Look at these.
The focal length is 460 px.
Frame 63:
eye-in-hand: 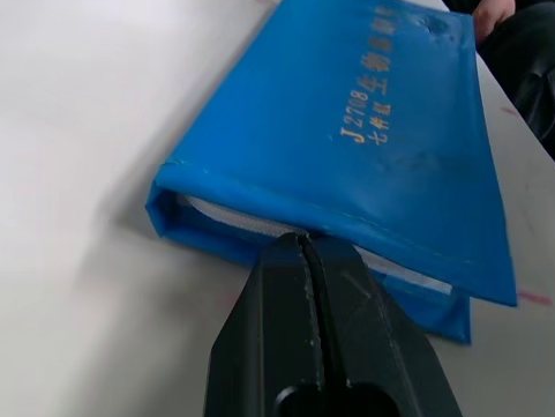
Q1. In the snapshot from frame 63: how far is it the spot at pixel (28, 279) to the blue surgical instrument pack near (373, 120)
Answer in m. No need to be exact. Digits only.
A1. 0.10

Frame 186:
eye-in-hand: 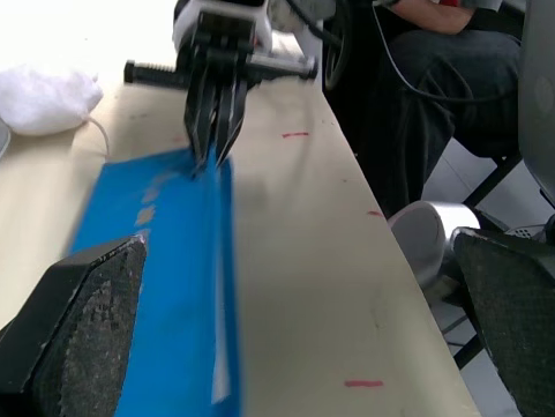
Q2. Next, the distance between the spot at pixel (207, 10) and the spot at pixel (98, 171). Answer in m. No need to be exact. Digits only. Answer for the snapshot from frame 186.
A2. 0.13

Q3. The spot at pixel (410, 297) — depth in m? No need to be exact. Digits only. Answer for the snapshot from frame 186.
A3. 0.24

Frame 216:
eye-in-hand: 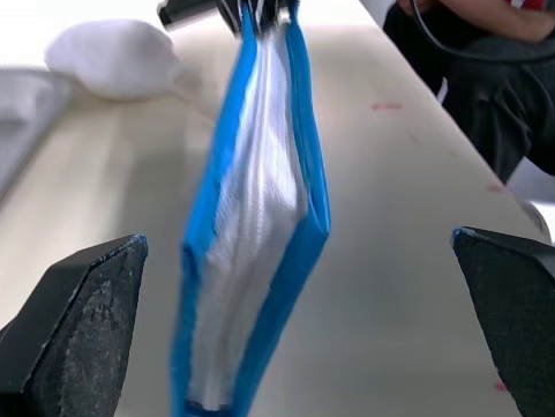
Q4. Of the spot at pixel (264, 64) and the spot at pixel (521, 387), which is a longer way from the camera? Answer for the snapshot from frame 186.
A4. spot at pixel (264, 64)

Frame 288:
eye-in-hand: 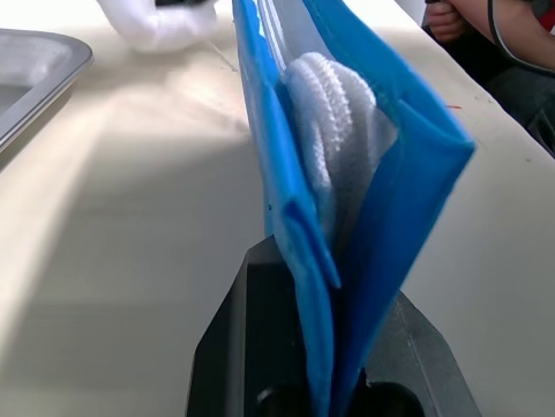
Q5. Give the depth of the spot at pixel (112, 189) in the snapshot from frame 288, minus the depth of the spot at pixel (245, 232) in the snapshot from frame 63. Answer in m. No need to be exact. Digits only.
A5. 0.07

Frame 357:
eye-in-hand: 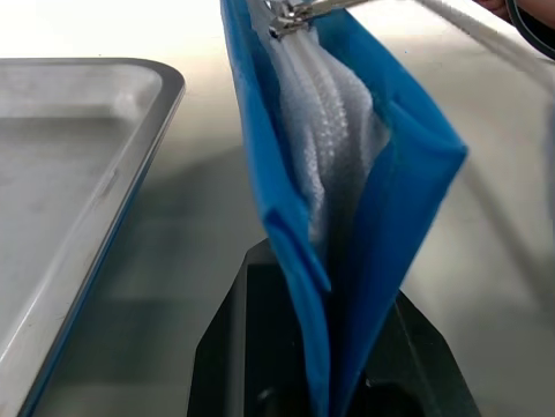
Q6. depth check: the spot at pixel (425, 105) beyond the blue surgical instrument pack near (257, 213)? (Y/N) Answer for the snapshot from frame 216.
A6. Y

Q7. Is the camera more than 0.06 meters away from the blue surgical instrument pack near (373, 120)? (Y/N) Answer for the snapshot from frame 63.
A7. Y

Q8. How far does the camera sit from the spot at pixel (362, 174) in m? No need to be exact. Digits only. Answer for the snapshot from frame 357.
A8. 0.07

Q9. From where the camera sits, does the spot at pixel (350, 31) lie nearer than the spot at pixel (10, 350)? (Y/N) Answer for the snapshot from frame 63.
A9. N

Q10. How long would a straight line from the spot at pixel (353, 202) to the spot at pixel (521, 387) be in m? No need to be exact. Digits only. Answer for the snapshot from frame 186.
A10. 0.21

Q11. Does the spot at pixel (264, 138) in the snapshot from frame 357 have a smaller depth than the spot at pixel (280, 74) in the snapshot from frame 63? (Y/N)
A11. Y

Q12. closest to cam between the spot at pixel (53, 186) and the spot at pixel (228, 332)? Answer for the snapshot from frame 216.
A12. spot at pixel (228, 332)

